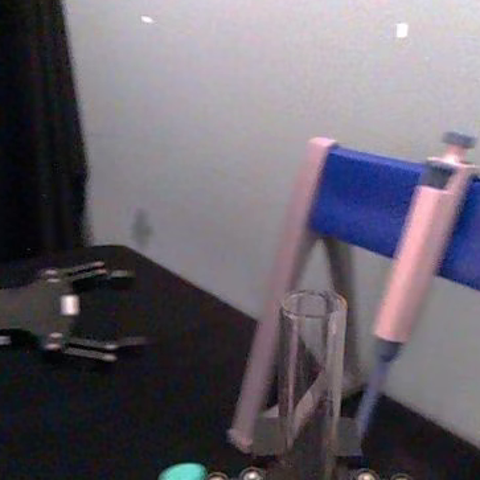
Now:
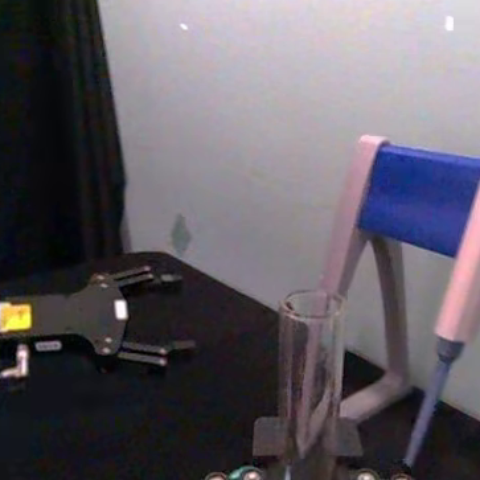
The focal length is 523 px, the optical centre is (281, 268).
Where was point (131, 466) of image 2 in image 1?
[79, 459]
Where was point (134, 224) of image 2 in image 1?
[95, 216]
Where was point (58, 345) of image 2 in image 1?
[3, 340]
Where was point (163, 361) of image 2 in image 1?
[111, 357]
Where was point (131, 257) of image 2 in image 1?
[86, 251]
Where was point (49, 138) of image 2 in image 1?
[7, 127]
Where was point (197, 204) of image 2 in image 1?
[157, 199]
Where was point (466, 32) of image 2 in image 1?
[413, 40]
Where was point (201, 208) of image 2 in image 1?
[161, 203]
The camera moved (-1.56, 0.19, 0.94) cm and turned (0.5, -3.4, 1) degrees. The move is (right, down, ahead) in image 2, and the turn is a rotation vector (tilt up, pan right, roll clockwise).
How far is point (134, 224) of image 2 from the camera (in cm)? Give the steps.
Same point in image 1: (95, 216)
Lens distortion: small
Corrected for the turn = (95, 216) rotated by (-0.5, 3.4, -1) degrees = (129, 224)
Shift in x = 129 - 134 = -5 px, too small to triangulate
Estimated depth ~ 102.6 cm
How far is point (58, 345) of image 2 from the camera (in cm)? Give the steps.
Same point in image 1: (3, 340)
Lens distortion: small
Corrected for the turn = (3, 340) rotated by (-0.5, 3.4, -1) degrees = (43, 347)
Shift in x = 43 - 58 = -15 px
Pixels from centre = 43 - 281 = -238 px
Depth = (focal length * move right - pixels from centre * move ahead) / shift = (523 * (-1.56) - (-238) * 0.94) / (-15) = (-815.88 - (-223.72)) / (-15) = -592.16 / (-15) = 39.5 cm
